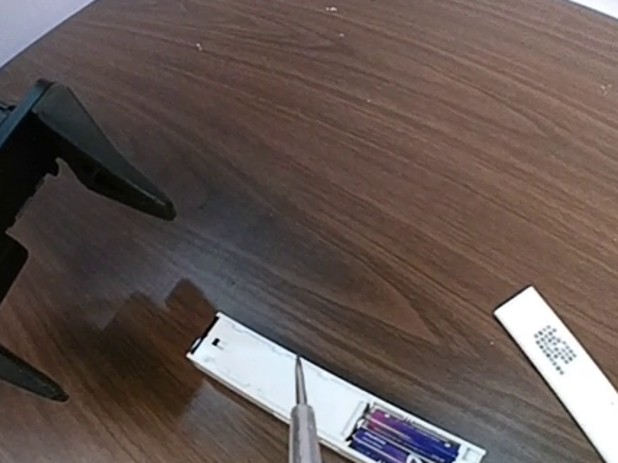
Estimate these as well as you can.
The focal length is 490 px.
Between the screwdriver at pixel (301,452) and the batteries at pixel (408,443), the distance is 0.120 metres.
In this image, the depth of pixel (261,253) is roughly 0.299 metres.
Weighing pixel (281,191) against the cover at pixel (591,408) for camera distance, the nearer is the cover at pixel (591,408).
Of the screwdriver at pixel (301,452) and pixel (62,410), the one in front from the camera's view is the screwdriver at pixel (301,452).
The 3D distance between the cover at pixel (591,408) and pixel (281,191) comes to 0.231 metres.
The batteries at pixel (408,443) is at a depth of 0.201 metres.
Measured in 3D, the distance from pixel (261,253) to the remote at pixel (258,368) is 0.087 metres.
